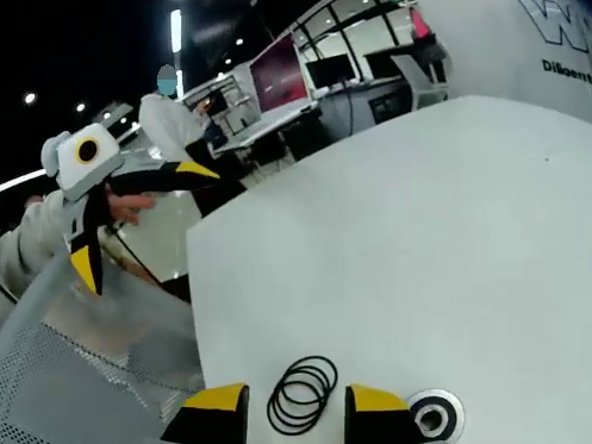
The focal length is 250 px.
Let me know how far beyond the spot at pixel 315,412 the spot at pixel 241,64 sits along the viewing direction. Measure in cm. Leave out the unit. 419.5
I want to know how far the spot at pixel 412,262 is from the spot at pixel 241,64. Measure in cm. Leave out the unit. 539.6
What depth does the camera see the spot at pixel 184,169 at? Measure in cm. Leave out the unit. 23.4
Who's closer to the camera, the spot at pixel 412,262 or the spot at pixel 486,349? spot at pixel 486,349
